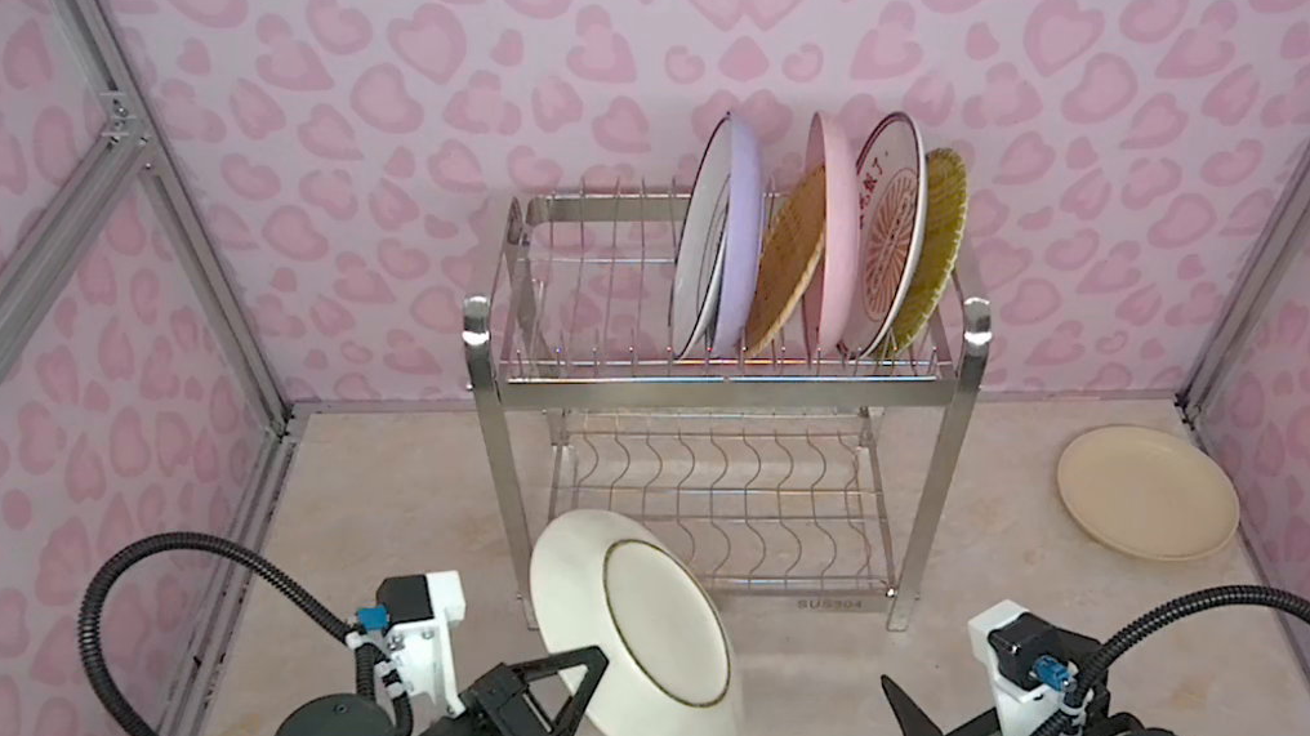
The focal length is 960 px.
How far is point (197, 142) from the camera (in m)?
0.979
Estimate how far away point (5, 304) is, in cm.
75.7
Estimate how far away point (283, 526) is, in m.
1.123
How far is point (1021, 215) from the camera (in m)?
1.067
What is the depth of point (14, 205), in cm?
80.5
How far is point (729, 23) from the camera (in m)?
0.912
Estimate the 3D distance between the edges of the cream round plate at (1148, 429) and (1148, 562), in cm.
19.5
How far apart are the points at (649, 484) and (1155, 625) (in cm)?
66.4
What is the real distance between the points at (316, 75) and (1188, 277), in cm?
97.8
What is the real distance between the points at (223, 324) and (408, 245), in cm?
24.5
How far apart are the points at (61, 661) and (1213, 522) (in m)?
1.181
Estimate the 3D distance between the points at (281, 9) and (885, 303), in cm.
63.0
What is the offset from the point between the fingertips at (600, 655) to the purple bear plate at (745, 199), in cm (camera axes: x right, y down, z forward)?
10.0, -31.9, 6.6
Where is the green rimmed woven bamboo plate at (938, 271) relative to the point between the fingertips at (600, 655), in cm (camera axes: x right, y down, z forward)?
24.6, -27.3, 9.4
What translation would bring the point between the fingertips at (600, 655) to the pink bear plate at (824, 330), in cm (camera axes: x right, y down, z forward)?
16.3, -23.1, 11.1
